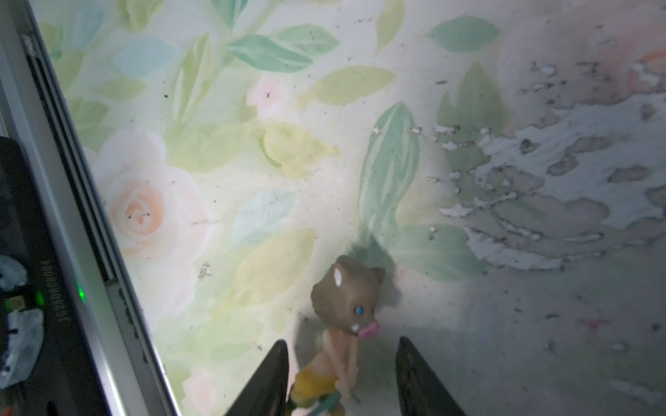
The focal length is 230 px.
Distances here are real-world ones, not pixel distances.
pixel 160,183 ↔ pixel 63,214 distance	0.067 meters
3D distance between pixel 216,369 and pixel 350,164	0.111 meters
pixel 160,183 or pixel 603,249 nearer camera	Pixel 603,249
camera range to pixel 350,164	0.107 meters
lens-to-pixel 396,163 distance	0.103 meters
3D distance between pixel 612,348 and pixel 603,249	0.034 meters
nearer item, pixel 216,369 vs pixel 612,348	Pixel 612,348
